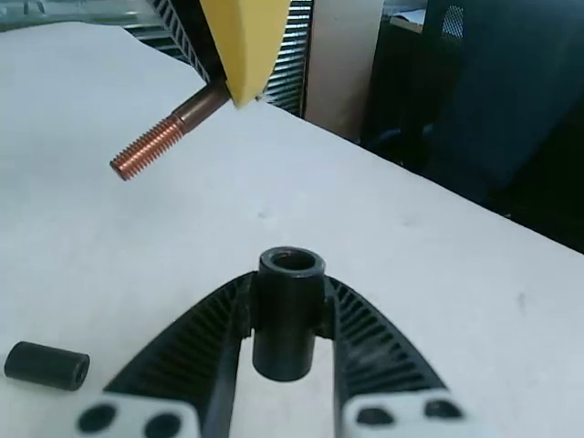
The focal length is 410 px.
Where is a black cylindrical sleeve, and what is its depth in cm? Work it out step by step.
Location: (289, 319)
Edges: (285, 381), (289, 248)
Size in the image = sqrt((289 - 285)^2 + (381 - 248)^2) = 133 px
True size ≈ 4.2 cm
Distance = focal length * true size / size in the image = 410 * 4.2 / 133 = 12.9 cm
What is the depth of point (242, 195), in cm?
35.6
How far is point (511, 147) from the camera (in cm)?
62.7
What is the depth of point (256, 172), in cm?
39.1
